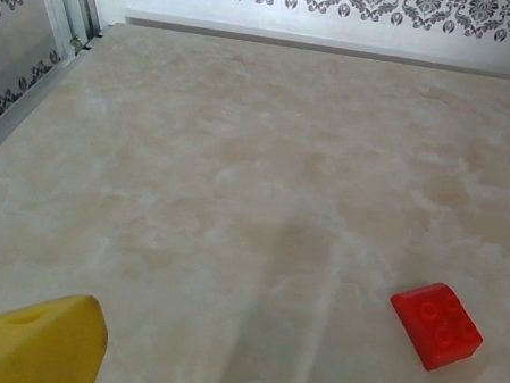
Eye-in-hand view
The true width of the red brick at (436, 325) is 3.5 centimetres.
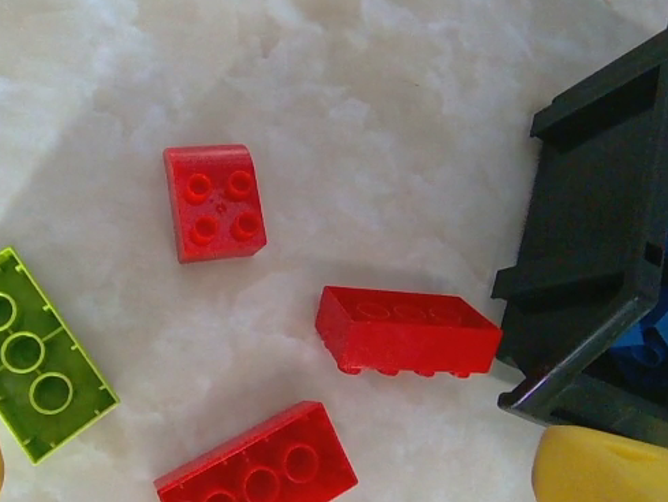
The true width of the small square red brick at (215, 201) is 3.3 centimetres.
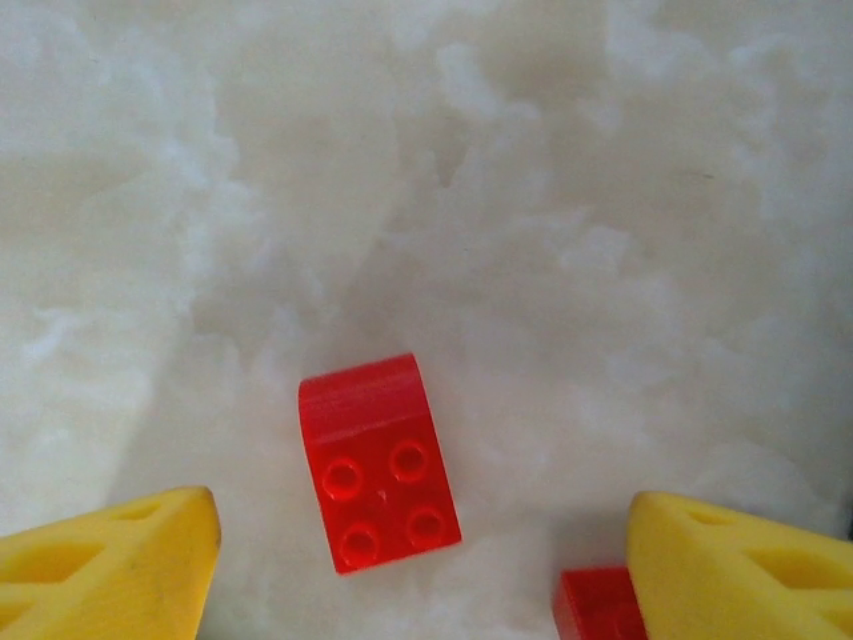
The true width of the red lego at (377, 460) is 3.0 centimetres.
